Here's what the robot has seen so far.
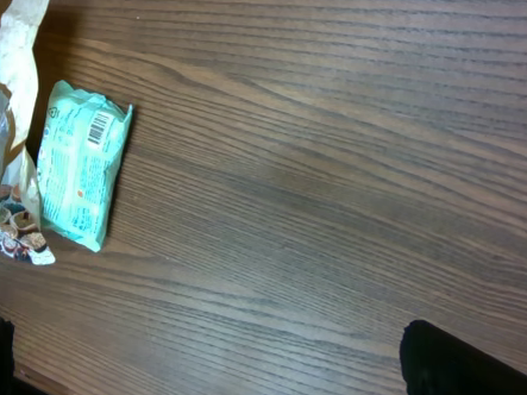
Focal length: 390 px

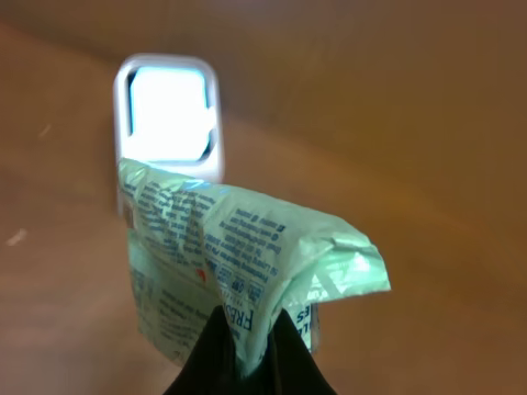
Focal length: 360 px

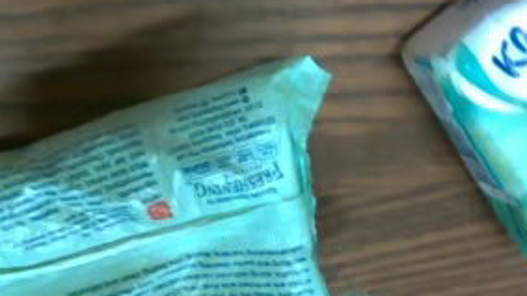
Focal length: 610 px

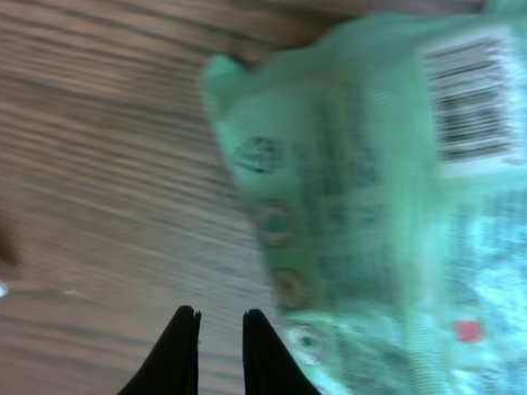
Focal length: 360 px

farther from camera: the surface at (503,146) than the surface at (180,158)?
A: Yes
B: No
B
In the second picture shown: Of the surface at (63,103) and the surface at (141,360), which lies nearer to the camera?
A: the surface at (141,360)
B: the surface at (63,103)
A
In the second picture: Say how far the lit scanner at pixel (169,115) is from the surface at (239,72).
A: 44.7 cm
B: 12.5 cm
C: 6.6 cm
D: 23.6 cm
B
